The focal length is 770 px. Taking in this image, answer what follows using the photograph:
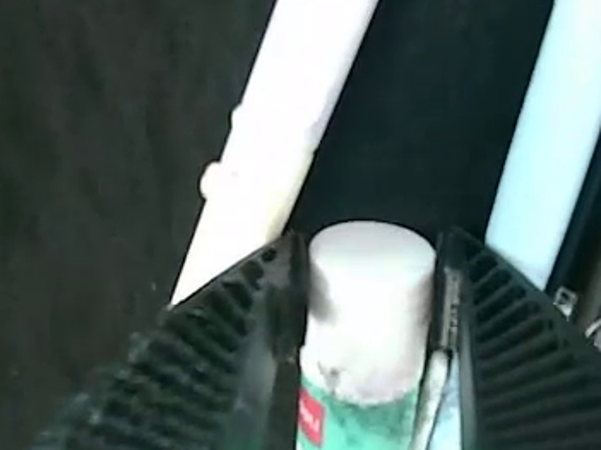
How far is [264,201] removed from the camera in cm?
12.6

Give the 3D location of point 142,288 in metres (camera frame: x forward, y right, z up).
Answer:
(0.151, -0.029, -0.012)

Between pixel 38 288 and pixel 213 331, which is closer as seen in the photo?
pixel 213 331

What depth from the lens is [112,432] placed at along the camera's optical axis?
98 millimetres

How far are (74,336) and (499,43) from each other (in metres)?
0.099

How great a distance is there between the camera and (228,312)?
11.1 centimetres

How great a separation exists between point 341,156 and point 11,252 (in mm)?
65

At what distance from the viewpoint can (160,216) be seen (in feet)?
0.466

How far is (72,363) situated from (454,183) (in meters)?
0.086

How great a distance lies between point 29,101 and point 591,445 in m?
0.100

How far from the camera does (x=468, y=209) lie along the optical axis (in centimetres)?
13.3

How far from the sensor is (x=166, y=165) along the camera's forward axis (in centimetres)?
13.6

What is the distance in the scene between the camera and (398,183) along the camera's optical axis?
0.433 ft

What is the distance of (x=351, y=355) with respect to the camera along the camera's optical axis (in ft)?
0.413

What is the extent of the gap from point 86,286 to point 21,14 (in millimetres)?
52

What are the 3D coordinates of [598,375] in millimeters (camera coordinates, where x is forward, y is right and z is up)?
(96, 38, -19)

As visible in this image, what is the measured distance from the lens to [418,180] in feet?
0.431

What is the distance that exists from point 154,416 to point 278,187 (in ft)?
0.133

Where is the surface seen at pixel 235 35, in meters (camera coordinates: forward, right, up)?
(0.122, -0.010, 0.030)
